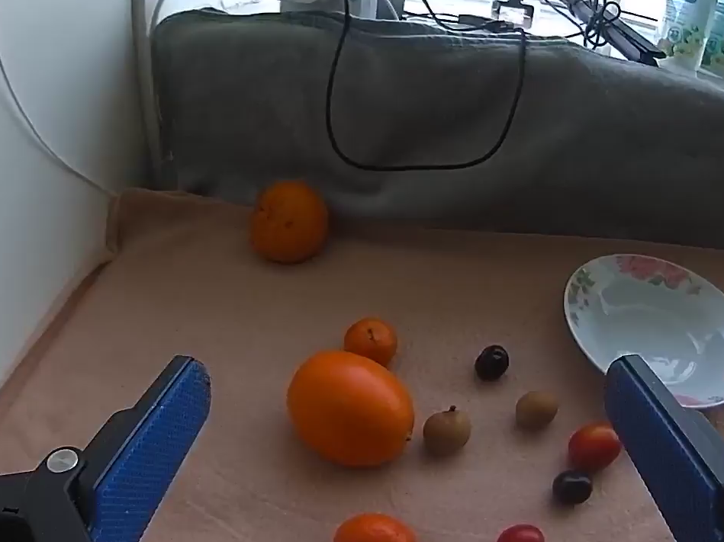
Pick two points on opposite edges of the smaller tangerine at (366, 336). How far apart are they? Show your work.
Actual span: about 3.5 cm
Opposite edges: (348, 329), (396, 348)
Apparent span = sqrt((396 - 348)^2 + (348 - 329)^2) = 52 px
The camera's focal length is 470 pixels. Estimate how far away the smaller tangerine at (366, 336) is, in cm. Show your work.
Distance = focal length * actual span / apparent span = 470 * 3.5 / 52 = 31.6 cm
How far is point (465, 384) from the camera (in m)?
0.31
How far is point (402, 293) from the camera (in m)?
0.39
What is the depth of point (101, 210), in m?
0.37
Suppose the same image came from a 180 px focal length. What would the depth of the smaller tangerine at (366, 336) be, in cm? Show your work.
Distance = focal length * actual span / apparent span = 180 * 3.5 / 52 = 12.1 cm
